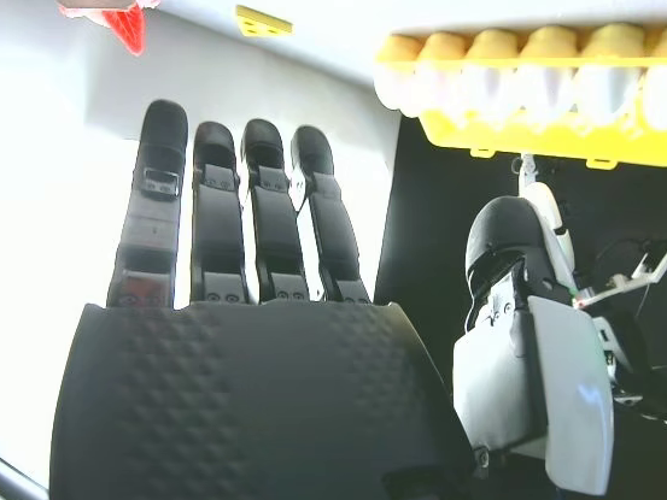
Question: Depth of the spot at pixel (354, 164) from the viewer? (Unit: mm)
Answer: approx. 599 millimetres

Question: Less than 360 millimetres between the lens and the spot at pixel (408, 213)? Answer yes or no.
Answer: no

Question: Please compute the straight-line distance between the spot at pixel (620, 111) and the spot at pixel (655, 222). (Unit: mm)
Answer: approx. 483 millimetres

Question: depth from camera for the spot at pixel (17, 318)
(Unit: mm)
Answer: approx. 337 millimetres

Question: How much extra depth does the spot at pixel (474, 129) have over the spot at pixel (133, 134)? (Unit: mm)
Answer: approx. 87 millimetres

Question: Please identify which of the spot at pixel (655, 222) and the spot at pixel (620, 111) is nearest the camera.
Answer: the spot at pixel (620, 111)

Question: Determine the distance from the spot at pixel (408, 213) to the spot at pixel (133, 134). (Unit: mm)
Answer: approx. 455 millimetres

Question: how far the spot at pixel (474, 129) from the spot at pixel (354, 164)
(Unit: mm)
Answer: approx. 190 millimetres

